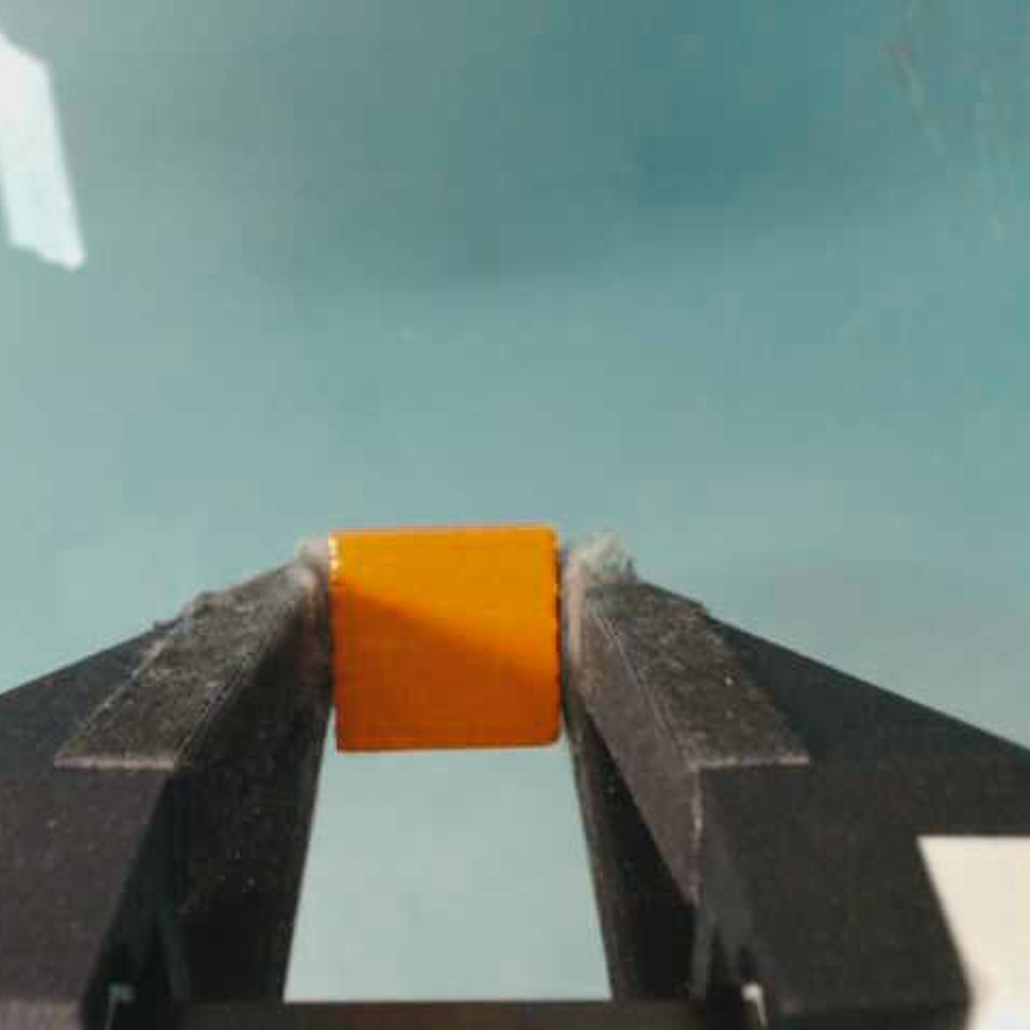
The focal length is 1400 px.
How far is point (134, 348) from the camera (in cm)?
24.5
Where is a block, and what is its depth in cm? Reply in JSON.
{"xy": [443, 634], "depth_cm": 15.3}
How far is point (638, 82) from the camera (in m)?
0.23
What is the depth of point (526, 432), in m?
0.24
